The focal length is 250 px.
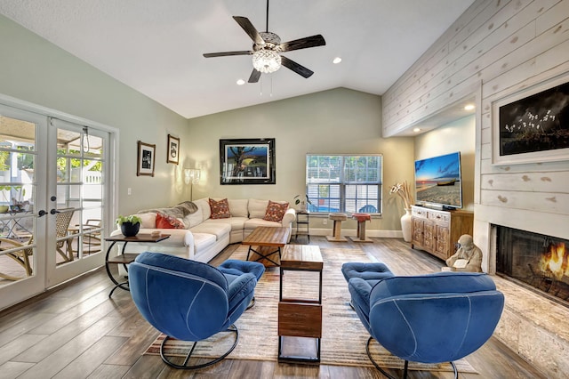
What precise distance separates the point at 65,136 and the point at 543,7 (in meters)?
5.04

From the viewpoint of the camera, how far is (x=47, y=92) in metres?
2.73

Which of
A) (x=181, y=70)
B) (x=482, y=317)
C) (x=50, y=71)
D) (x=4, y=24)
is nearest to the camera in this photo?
(x=482, y=317)

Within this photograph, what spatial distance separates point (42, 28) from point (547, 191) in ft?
16.2

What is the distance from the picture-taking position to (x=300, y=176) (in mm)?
6020

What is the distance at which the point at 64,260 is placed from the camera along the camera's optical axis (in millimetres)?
3080

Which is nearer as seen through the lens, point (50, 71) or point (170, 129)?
point (50, 71)

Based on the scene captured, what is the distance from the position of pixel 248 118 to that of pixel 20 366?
211 inches

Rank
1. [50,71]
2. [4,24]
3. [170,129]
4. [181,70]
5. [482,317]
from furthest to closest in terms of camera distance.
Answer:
[170,129] → [181,70] → [50,71] → [4,24] → [482,317]

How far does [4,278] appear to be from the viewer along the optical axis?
2430 mm

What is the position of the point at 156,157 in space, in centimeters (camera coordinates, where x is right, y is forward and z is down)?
(-248, 474, -61)

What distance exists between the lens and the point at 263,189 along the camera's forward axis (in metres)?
6.05

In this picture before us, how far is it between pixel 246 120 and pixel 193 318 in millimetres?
5171

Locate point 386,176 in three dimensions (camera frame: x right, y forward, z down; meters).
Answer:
(2.44, 5.88, -0.31)

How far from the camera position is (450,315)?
130 centimetres

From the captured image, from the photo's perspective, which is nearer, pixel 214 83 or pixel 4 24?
pixel 4 24

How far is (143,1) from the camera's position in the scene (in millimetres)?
2385

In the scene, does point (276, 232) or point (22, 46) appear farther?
point (276, 232)

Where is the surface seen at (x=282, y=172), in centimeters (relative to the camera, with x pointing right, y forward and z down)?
(-5, 603, -43)

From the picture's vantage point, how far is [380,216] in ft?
19.3

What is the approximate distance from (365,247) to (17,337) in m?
4.81

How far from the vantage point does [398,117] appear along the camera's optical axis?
16.3 feet

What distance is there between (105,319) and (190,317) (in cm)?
137
